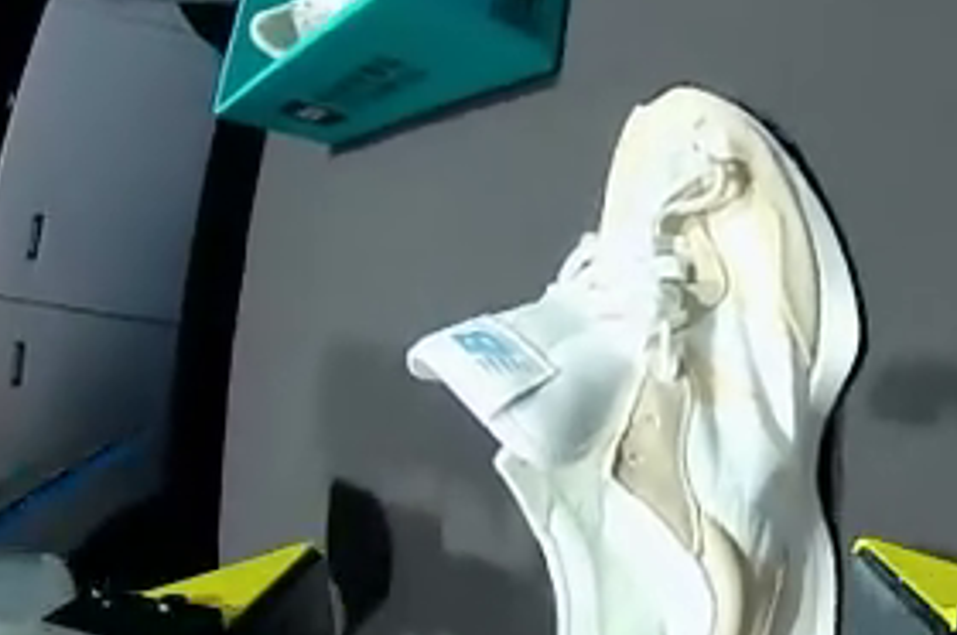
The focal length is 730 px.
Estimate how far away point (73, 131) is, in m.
1.953
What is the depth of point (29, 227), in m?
1.866
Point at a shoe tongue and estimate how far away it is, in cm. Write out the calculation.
Pixel: (541, 373)
Edge pixels: (478, 317), (610, 426)
Size in pixels = sqrt((610 - 478)**2 + (426 - 317)**2) = 171 px
Physical size ~ 5.7 cm
Distance = focal length * physical size / size in pixels = 730 * 5.7 / 171 = 24.3 cm
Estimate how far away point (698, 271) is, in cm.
28.4
